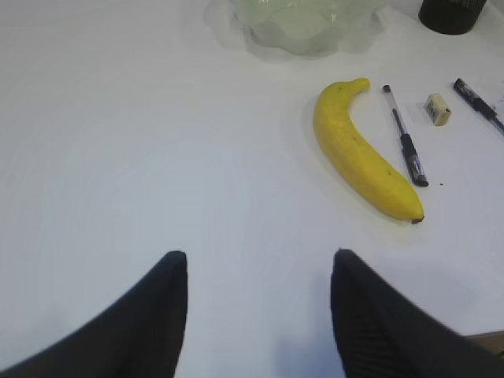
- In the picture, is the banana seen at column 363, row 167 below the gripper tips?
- no
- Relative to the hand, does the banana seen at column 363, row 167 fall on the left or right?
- right
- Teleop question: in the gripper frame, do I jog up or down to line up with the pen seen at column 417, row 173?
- down
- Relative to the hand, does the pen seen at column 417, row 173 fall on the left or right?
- right
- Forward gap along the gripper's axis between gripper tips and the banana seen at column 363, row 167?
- 25.2 cm
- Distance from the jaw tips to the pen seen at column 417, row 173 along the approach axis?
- 27.9 cm
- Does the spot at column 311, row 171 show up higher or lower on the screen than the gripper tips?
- higher
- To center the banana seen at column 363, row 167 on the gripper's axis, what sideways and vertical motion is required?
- 10.4 cm to the right, 5.3 cm down
